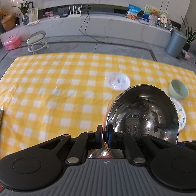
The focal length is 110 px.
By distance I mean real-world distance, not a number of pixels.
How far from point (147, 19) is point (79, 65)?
161.1 cm

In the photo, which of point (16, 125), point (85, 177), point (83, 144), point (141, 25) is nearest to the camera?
point (85, 177)

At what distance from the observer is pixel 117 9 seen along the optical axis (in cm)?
130.8

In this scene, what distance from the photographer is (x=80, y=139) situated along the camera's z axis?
8.9cm

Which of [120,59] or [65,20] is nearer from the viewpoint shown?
[120,59]

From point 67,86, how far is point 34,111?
0.496ft

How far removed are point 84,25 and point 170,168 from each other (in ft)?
5.606

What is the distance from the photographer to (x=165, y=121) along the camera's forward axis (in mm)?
163

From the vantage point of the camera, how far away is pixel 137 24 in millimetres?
1260

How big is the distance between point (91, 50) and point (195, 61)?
1857 millimetres

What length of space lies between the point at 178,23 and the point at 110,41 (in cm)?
129.5

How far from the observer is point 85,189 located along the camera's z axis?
38 mm

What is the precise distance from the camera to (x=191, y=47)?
4.965 feet

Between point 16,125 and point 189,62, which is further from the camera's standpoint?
point 189,62

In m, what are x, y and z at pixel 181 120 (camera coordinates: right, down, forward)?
(0.309, 0.083, 0.326)

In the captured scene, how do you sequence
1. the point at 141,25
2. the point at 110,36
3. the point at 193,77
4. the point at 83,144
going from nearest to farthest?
the point at 83,144
the point at 193,77
the point at 141,25
the point at 110,36

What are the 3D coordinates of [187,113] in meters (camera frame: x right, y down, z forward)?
(0.367, 0.063, 0.352)

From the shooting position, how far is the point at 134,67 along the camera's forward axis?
0.485 m

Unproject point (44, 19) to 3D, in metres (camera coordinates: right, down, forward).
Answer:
(-0.887, -1.270, 1.337)

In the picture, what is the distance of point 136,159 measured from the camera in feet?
0.189

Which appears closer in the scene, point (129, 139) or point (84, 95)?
point (129, 139)

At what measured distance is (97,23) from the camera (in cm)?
131.7

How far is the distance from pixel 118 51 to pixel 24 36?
1626 mm
